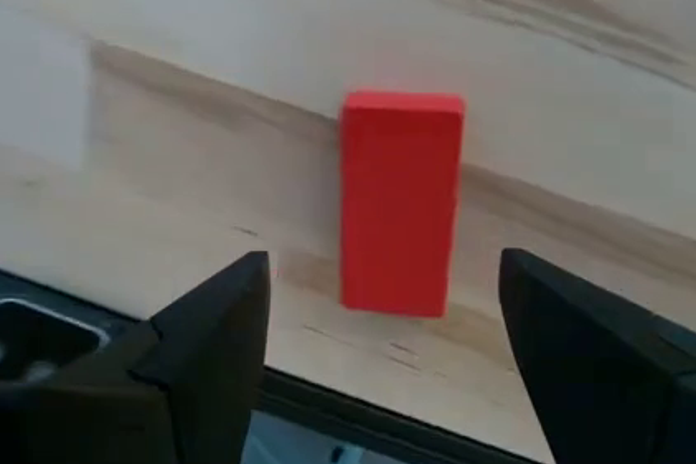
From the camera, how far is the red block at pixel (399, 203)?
5.3 in

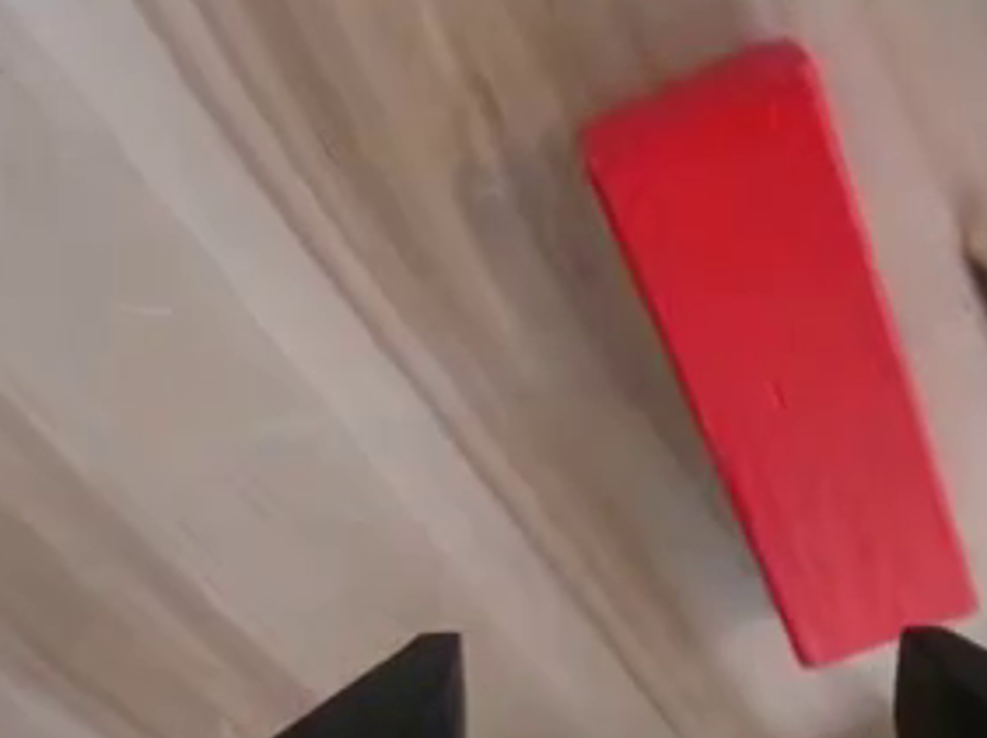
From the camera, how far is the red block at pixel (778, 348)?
5.9 in

